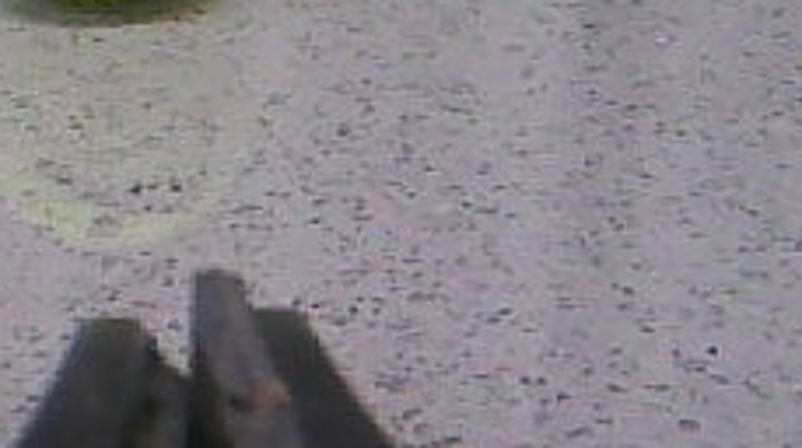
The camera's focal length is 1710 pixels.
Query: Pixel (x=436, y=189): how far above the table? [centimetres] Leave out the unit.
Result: 0.0
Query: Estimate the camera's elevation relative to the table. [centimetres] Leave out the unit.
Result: 15.6
